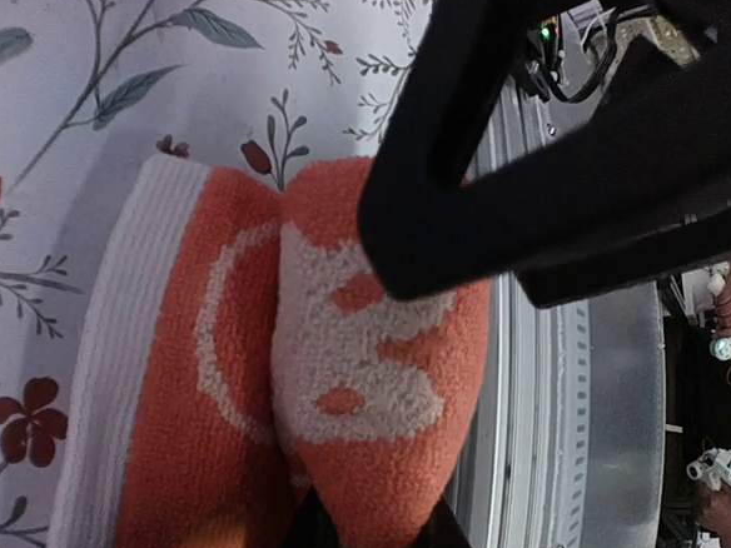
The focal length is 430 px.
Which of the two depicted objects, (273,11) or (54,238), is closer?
(54,238)

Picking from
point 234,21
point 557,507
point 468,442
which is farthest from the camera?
point 557,507

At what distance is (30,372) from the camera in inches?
2.61

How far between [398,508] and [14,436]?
0.251ft

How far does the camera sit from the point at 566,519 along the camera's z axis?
0.211m

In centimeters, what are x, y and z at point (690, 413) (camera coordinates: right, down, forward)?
(67.2, 28.9, 67.4)

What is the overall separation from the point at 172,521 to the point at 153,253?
0.051 m

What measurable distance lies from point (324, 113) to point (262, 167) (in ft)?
0.110

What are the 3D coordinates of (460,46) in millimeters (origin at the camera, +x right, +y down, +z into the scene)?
(11, -27, 45)

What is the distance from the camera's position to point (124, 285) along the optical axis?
73mm

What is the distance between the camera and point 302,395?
0.072 metres

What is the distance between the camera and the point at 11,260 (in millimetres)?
67

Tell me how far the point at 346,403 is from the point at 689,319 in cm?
97.0

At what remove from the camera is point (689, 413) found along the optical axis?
0.677 metres

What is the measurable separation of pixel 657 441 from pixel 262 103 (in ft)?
2.002

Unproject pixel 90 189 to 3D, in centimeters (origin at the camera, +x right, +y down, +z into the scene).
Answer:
(-6.2, -1.9, 8.1)

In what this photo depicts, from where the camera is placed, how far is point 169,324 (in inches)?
2.85

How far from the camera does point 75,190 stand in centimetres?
7.8

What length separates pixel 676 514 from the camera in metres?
0.627

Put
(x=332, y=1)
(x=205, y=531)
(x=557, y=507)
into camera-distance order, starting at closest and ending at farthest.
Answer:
(x=205, y=531) → (x=332, y=1) → (x=557, y=507)

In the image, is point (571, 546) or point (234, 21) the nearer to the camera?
point (234, 21)

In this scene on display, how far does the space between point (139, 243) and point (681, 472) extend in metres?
0.986

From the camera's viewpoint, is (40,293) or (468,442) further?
(468,442)
